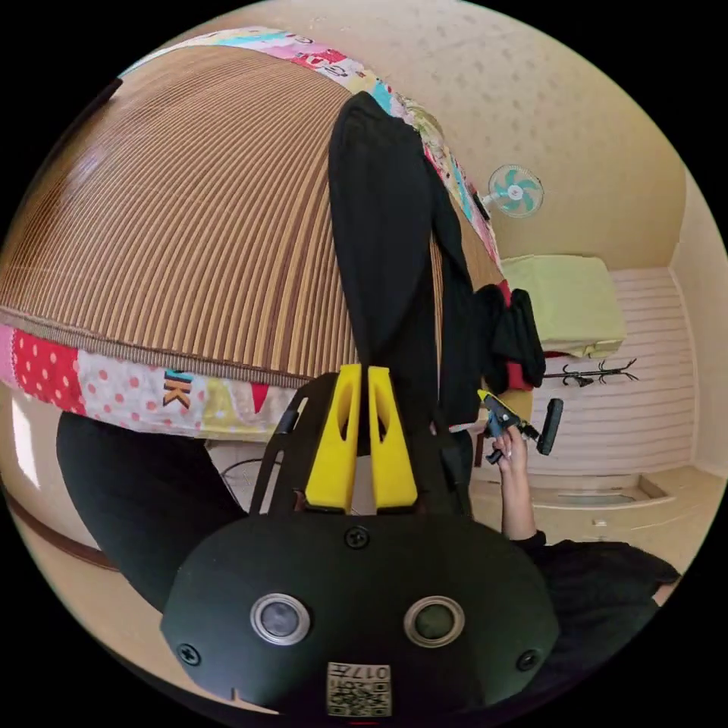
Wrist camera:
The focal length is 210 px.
how far away is pixel (270, 234) from the camera in this shot
Answer in centimeters. 20.0
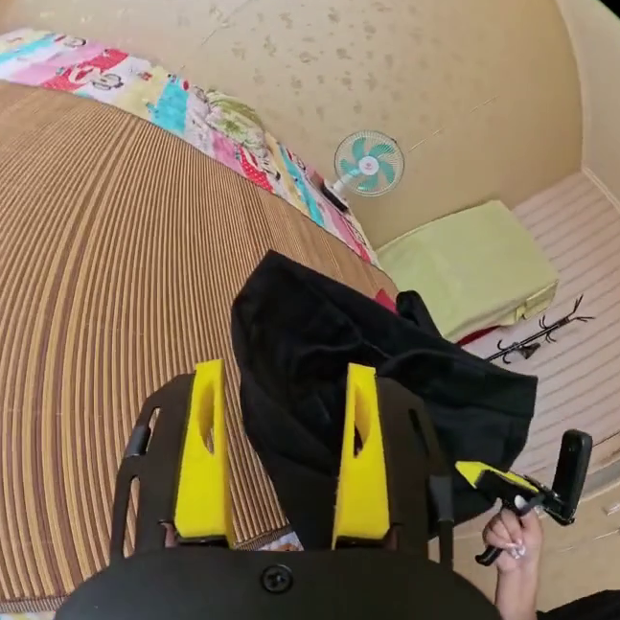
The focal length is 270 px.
how far away is pixel (419, 191) from the camera in this shot
Answer in centimeters. 201.6
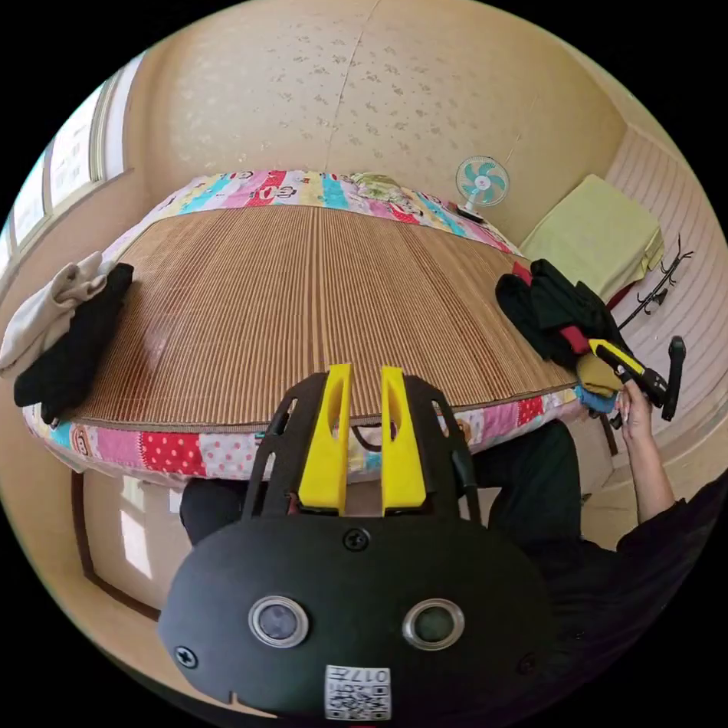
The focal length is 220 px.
how far away is pixel (250, 443) from the camera in this shot
Answer in centimeters. 27.5
